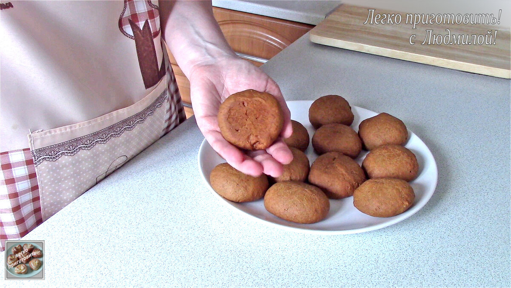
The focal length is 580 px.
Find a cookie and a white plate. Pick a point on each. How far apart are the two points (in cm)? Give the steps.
Cookie: pixel (251, 119), depth: about 60.5 cm
White plate: pixel (339, 208), depth: about 60.8 cm
Gap in the image plane: about 13.1 cm
Depth gap = 60.8 - 60.5 = 0.3 cm
Total distance = sqrt(gap in the image plane^2 + depth gap^2) = sqrt(13.1^2 + 0.3^2) = 13.1 cm
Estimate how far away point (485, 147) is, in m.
0.714
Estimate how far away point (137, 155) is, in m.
0.687
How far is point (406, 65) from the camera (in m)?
0.910
